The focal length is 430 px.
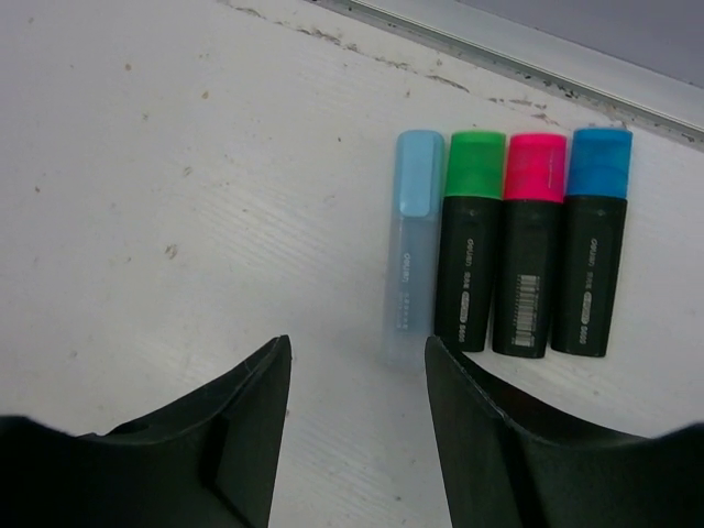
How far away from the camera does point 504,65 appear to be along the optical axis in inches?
8.99

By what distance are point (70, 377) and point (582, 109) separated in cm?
31.1

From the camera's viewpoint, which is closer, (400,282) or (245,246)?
(400,282)

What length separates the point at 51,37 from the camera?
261 mm

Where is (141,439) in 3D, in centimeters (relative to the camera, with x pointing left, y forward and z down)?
(3.1, 6.0, 2.4)

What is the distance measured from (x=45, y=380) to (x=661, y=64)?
37.0cm

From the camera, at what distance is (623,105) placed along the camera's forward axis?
0.217 meters

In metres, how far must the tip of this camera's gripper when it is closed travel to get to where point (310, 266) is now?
0.084

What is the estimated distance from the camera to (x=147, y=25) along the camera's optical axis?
0.252 m

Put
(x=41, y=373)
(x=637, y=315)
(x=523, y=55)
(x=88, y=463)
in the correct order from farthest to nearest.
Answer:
(x=41, y=373) → (x=523, y=55) → (x=637, y=315) → (x=88, y=463)

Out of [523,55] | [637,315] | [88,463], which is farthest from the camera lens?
[523,55]

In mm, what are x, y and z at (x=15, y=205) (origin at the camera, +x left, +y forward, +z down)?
(208, 257, -40)

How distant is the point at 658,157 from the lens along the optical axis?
0.206 m

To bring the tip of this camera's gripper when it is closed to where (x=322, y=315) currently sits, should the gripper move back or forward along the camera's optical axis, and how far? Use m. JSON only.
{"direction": "forward", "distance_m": 0.075}

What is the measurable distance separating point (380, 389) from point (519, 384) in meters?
0.068

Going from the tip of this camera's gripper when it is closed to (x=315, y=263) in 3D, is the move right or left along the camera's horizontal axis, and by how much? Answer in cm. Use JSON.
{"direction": "left", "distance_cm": 2.2}

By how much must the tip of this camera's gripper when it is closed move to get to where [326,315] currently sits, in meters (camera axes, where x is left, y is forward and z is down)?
(0.017, 0.075, 0.005)

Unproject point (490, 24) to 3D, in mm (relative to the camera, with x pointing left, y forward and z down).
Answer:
(-69, 227, -131)

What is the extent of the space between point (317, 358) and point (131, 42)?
215 millimetres

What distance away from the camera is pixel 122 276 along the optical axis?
0.244m

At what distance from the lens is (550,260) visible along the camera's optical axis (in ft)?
0.649

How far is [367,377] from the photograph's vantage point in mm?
219

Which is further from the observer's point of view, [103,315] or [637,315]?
[103,315]

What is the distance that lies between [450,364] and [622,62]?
7.94 inches

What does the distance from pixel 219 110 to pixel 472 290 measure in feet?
0.554

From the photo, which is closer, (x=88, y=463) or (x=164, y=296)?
(x=88, y=463)

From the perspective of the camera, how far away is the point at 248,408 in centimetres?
8.9
